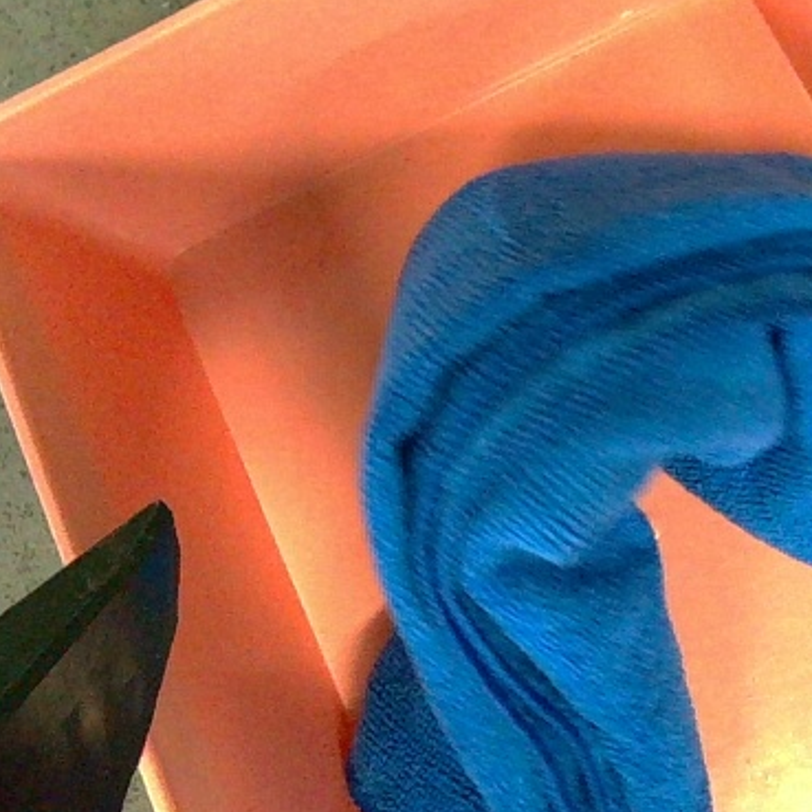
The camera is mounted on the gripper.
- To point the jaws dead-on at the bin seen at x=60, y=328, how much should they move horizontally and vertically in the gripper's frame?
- Shift 114 millimeters left and 45 millimeters down.
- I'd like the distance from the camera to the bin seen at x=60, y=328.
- That's 234 millimeters.
